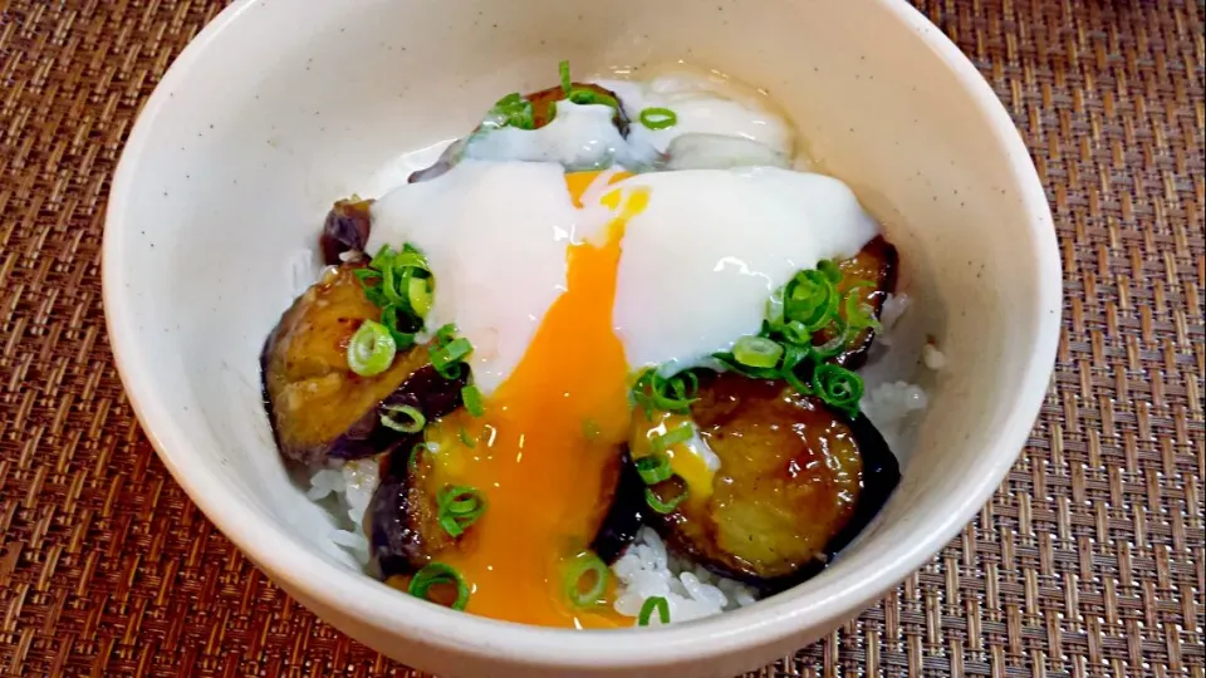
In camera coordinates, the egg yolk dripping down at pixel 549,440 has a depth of 200 mm.
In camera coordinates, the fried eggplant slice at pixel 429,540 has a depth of 196 mm.
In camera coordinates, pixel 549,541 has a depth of 196 mm.
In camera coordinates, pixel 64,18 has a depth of 278 mm.
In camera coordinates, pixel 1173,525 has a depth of 231 mm.
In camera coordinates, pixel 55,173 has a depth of 256 mm.
